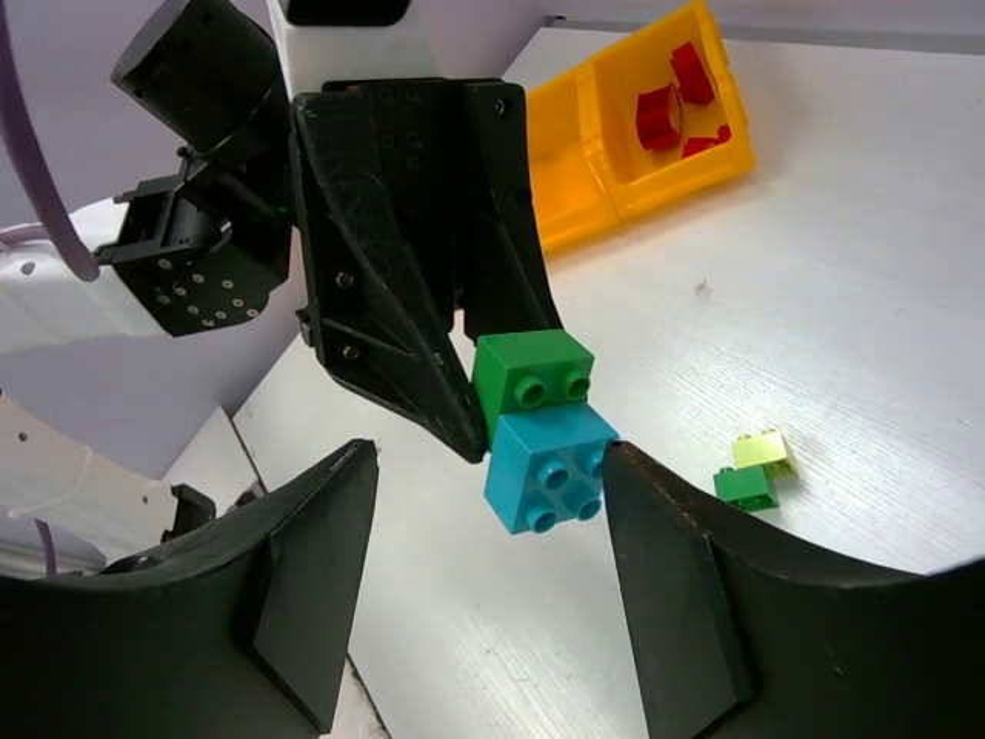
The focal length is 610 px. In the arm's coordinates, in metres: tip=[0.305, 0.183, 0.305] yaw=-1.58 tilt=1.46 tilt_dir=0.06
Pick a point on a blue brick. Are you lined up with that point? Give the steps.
Blue brick: pixel (545, 462)
Going straight down, the gripper lands at: (539, 486)
Gap right in the image ≈ 0.003 m
Gap up in the image ≈ 0.006 m
Image right, in the arm's axes = (cos(yaw), sin(yaw)) = (cos(-1.58), sin(-1.58)) = (-0.009, -1.000)
Image up, in the arm's axes = (-sin(yaw), cos(yaw)) = (1.000, -0.009)
Move = gap right × image right + gap up × image up = 0.003 × (-0.009, -1.000) + 0.006 × (1.000, -0.009) = (0.006, -0.003) m
New position = tip + move = (0.305, 0.183) + (0.006, -0.003) = (0.311, 0.180) m
Length of the move = √(0.006² + (-0.003)²) = 0.007 m
Lined up (within 0.02 m)? 0.007 < 0.02, so yes
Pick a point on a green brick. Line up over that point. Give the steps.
Green brick: pixel (528, 370)
Going straight down, the gripper lands at: (539, 486)
Gap right in the image ≈ 0.005 m
Gap up in the image ≈ 0.030 m
Image right, in the arm's axes = (cos(yaw), sin(yaw)) = (cos(-1.58), sin(-1.58)) = (-0.009, -1.000)
Image up, in the arm's axes = (-sin(yaw), cos(yaw)) = (1.000, -0.009)
Move = gap right × image right + gap up × image up = 0.005 × (-0.009, -1.000) + 0.030 × (1.000, -0.009) = (0.030, -0.005) m
New position = tip + move = (0.305, 0.183) + (0.030, -0.005) = (0.335, 0.178) m
Length of the move = √(0.030² + (-0.005)²) = 0.030 m
Lined up already (within 0.02 m)? 0.030 ≥ 0.02, so no
